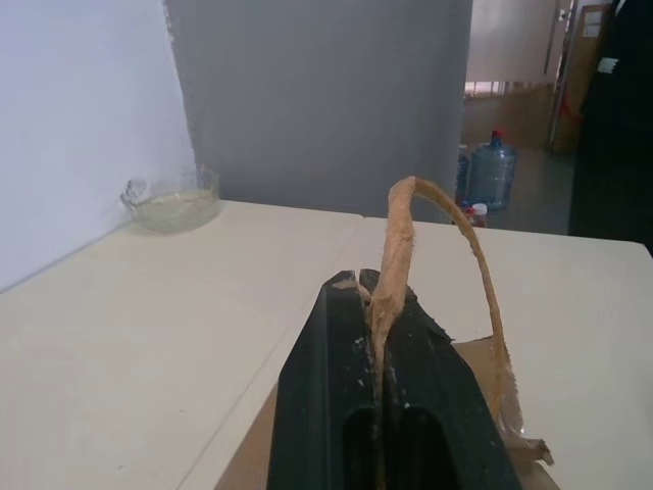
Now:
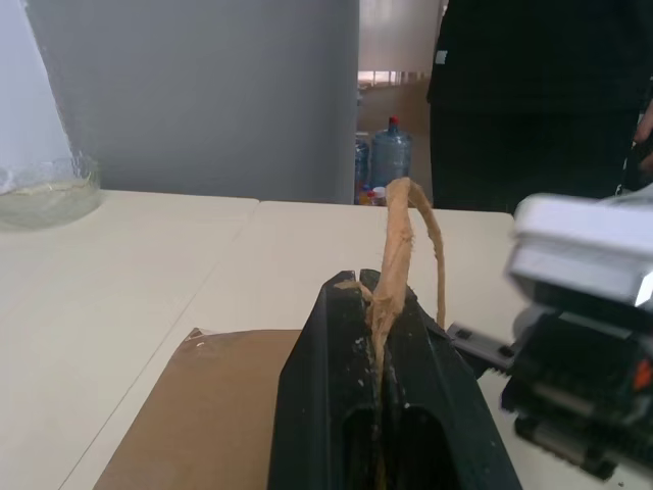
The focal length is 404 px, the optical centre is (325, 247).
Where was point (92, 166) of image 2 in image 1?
[214, 179]
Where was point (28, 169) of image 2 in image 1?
[162, 181]
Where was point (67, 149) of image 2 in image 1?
[193, 163]
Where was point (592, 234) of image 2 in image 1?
out of view
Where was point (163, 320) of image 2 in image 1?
[276, 326]
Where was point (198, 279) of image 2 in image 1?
[307, 290]
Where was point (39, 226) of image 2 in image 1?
[169, 231]
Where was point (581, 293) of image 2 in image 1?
out of view
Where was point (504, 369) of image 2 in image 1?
moved
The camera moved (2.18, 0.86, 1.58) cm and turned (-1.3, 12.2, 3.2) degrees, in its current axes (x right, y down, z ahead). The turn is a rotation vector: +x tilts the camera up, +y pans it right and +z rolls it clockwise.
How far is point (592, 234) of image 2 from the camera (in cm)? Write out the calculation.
Same point in image 1: out of view, so can't triangulate
Depth ~ 10.2 cm
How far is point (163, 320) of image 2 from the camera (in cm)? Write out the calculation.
Same point in image 1: (276, 326)
Lens distortion: small
Without the rotation = (276, 326) rotated by (1.3, -12.2, -3.2) degrees = (190, 325)
Parallax in x = 190 - 163 = 27 px
Pixels from centre = 190 - 325 = -135 px
Depth = (focal length * move right - pixels from centre * move ahead) / parallax = (404 * 2.18 - (-135) * 1.58) / 27 = (880.72 - (-213.3)) / 27 = 1094.02 / 27 = 40.5 cm
